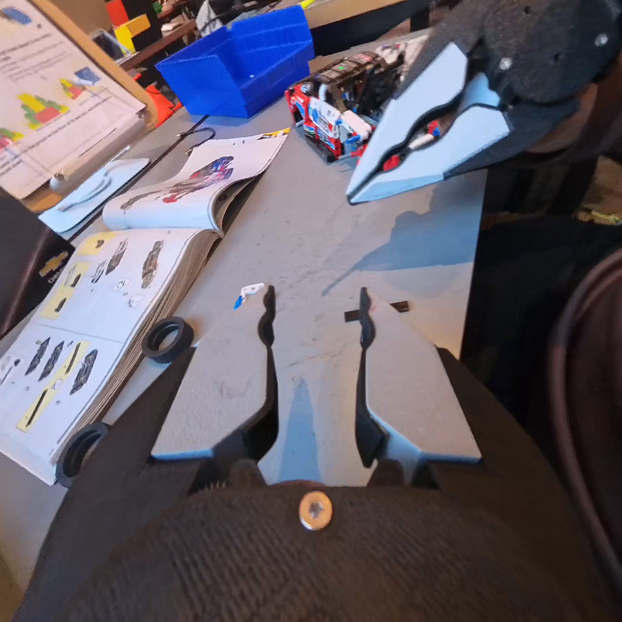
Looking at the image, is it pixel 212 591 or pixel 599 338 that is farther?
pixel 599 338

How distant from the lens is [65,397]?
0.804 feet

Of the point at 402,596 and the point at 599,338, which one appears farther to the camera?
the point at 599,338

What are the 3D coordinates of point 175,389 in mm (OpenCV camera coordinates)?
(-37, 22, 78)

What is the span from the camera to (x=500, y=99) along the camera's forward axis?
171 mm

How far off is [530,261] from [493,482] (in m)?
0.31

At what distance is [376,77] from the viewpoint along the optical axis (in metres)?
0.29

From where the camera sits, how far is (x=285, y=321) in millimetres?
235

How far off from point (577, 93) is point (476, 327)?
18.8cm

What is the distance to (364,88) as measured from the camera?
0.30 m

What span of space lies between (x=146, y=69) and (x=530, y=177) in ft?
7.32

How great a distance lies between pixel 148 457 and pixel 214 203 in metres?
0.31

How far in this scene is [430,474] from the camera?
0.06 m

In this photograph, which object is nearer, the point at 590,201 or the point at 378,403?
the point at 378,403

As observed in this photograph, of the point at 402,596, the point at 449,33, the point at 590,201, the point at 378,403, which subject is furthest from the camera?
the point at 590,201

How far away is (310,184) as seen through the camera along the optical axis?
13.81 inches

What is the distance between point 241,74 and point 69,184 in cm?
57.0

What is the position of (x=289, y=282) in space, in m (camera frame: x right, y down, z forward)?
(-0.019, -0.026, 0.261)

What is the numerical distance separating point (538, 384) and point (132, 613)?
273 mm

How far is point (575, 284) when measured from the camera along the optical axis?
10.14 inches

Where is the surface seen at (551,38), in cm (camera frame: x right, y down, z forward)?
(12.9, -14.6, 14.8)

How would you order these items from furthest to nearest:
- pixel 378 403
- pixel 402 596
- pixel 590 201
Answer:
pixel 590 201 > pixel 378 403 > pixel 402 596

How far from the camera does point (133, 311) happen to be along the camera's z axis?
0.885 ft
